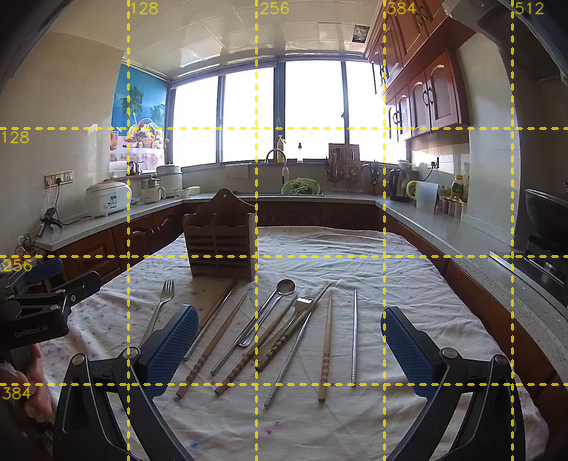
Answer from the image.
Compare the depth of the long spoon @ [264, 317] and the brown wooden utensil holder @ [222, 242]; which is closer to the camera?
the long spoon
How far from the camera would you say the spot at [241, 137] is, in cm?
206.2 centimeters
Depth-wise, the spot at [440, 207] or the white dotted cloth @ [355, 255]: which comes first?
the white dotted cloth @ [355, 255]
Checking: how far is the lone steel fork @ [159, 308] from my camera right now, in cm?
32.2 centimeters
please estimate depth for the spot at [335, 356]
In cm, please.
24.4 centimeters
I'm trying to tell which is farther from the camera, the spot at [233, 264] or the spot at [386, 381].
the spot at [233, 264]
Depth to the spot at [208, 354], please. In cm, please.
24.2 centimeters
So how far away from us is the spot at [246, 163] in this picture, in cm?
207.5 centimeters
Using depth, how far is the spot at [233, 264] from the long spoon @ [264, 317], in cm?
14.9 centimeters
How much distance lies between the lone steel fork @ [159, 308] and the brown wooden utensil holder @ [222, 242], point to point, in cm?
17.9 centimeters
